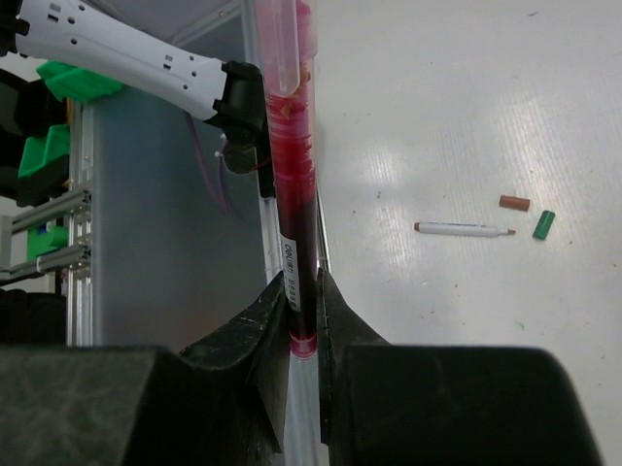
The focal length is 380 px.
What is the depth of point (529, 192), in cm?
42.8
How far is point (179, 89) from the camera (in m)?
0.42
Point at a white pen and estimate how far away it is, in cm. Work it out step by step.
Location: (424, 227)
Edge pixels: (414, 226), (514, 233)
Apparent span = sqrt((514 - 414)**2 + (233 - 226)**2) = 100 px
Physical span ~ 11.2 cm
Distance = focal length * physical span / apparent span = 380 * 11.2 / 100 = 42.6 cm
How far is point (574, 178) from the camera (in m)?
0.41
